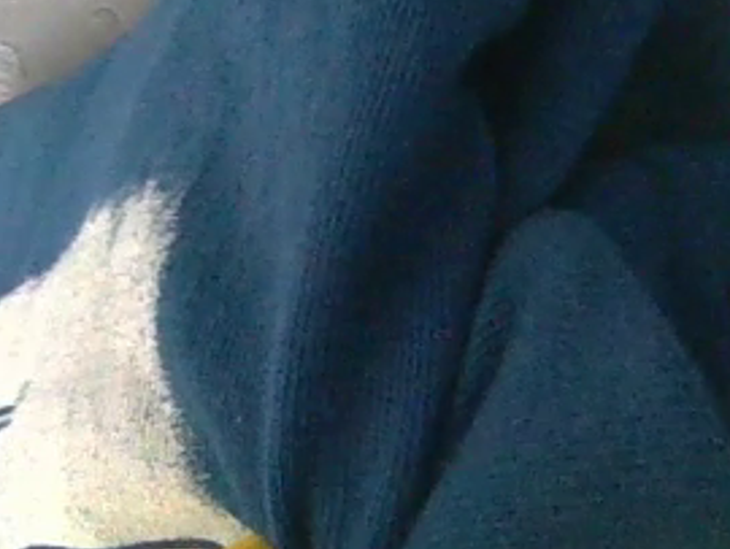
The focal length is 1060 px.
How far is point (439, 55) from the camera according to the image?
0.074 metres

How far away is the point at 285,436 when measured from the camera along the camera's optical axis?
0.073 metres

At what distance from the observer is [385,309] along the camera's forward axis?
0.246 feet

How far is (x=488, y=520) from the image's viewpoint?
7.0 cm

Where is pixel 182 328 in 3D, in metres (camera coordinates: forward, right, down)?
(0.081, -0.014, 0.004)

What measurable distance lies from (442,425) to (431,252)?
0.012 metres

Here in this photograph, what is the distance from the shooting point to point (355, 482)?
0.073 metres

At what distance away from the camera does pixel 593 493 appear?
2.76 inches

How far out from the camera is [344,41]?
75mm

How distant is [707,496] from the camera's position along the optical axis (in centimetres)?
7.2

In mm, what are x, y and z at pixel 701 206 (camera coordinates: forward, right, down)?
(89, 28, -6)

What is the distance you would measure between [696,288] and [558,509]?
26 mm
